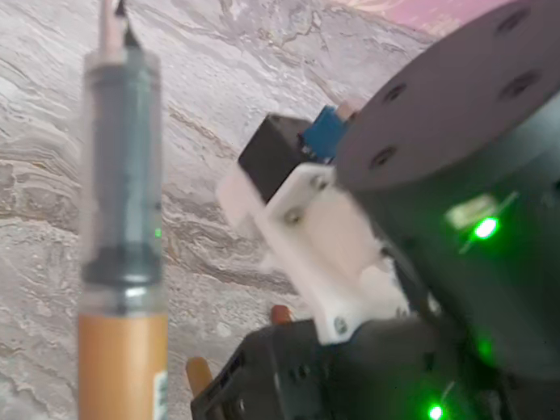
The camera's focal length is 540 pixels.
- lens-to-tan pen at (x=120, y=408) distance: 0.064m
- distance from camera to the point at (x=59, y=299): 0.302m
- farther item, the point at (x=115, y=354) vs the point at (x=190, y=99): the point at (x=190, y=99)
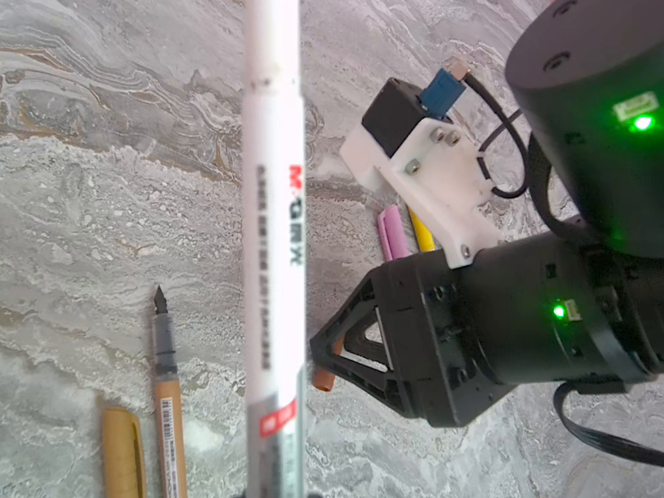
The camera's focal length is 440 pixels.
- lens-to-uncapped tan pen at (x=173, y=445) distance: 0.195m
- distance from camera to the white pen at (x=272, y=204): 0.070m
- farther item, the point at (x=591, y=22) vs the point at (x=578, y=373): the point at (x=578, y=373)
